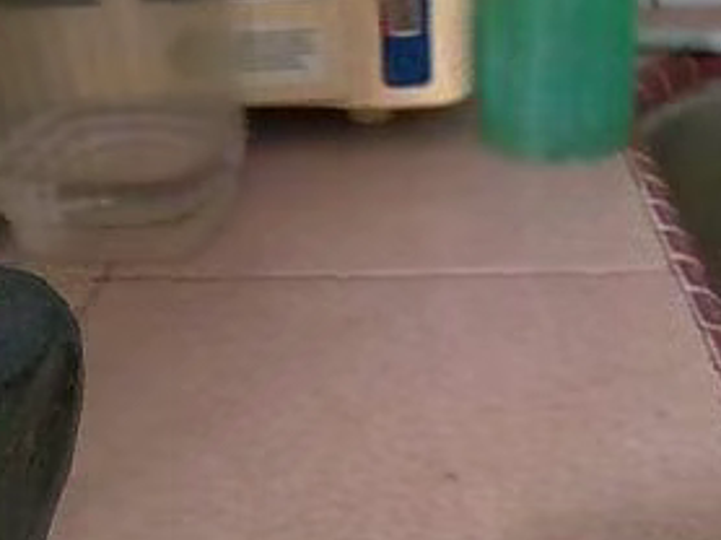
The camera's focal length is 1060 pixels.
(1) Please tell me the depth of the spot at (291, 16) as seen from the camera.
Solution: 37.3 centimeters
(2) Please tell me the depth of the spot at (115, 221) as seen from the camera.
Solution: 33.9 centimeters
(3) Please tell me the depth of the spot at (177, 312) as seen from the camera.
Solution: 31.8 centimeters
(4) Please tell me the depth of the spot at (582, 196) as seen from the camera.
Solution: 37.1 centimeters
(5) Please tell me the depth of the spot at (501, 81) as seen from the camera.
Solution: 38.3 centimeters
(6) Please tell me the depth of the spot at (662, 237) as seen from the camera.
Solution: 34.3 centimeters
